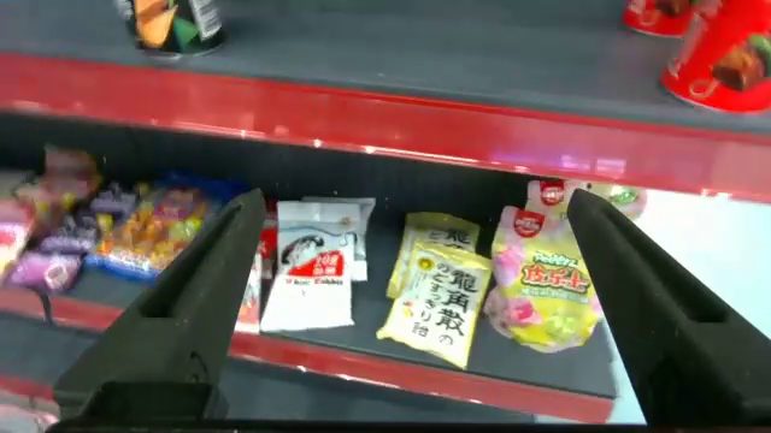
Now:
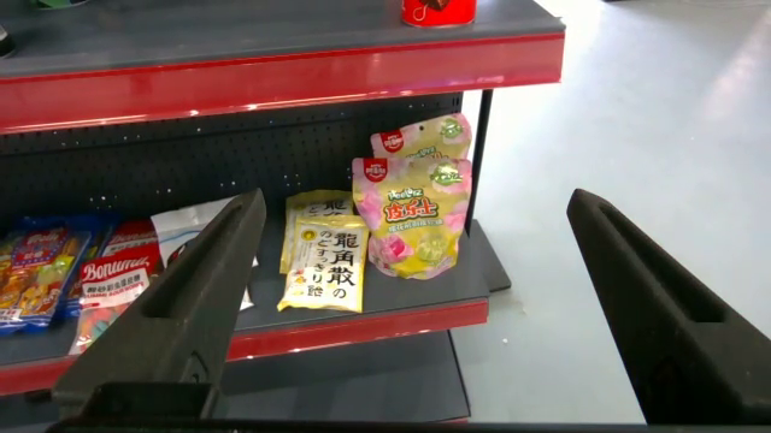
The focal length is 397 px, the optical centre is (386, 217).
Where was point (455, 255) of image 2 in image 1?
[586, 337]
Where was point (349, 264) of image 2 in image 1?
[463, 309]
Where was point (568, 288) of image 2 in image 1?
hidden
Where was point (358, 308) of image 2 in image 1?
[462, 363]
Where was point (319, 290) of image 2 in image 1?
[425, 330]
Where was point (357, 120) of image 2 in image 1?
hidden
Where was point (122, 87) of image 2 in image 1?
[323, 109]
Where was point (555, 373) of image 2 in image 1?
out of view
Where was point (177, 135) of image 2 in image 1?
hidden
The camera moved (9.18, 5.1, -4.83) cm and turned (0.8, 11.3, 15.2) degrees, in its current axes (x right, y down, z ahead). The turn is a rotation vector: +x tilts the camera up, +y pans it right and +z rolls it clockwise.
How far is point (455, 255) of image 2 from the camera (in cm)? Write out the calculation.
Same point in image 1: (586, 337)
Lens distortion: small
With the camera's turn undone = (586, 337) rotated by (-0.8, -11.3, -15.2) degrees = (519, 291)
Disparity in x = 519 - 455 = 64 px
Pixels from centre = 519 - 386 = 133 px
Depth = (focal length * move right - pixels from centre * move ahead) / disparity = (397 * 9.18 - 133 * (-4.83)) / 64 = (3644.46 - (-642.39)) / 64 = 4286.85 / 64 = 67.0 cm
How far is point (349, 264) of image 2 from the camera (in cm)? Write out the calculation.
Same point in image 1: (463, 309)
Lens distortion: small
With the camera's turn undone = (463, 309) rotated by (-0.8, -11.3, -15.2) degrees = (406, 300)
Disparity in x = 406 - 349 = 57 px
Pixels from centre = 406 - 386 = 20 px
Depth = (focal length * move right - pixels from centre * move ahead) / disparity = (397 * 9.18 - 20 * (-4.83)) / 57 = (3644.46 - (-96.6)) / 57 = 3741.06 / 57 = 65.6 cm
